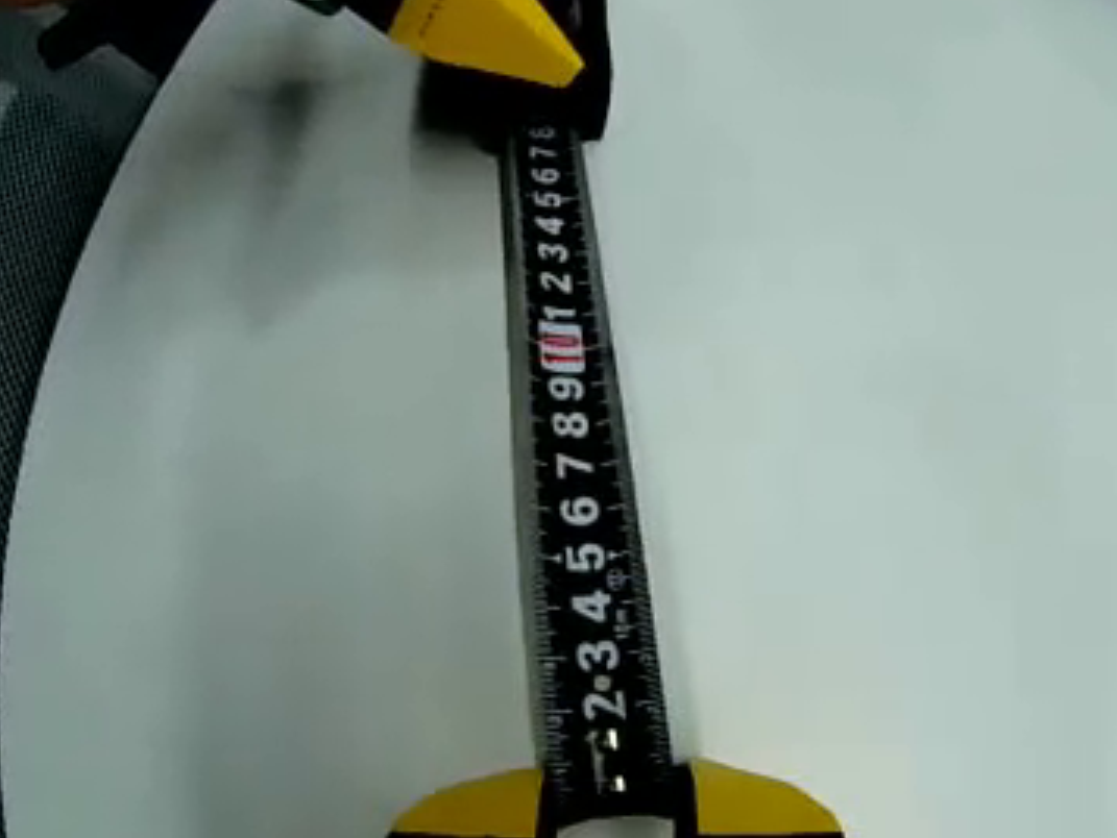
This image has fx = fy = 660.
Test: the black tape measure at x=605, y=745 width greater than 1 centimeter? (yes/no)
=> Yes
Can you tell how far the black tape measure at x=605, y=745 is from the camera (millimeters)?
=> Around 107 millimeters
